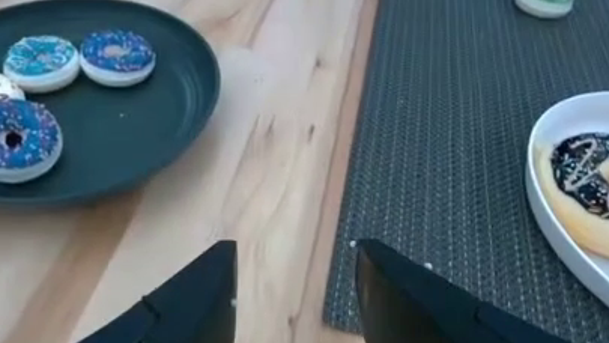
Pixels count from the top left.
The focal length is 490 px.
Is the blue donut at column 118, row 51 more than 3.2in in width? no
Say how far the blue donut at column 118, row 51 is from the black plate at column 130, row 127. 2.4in
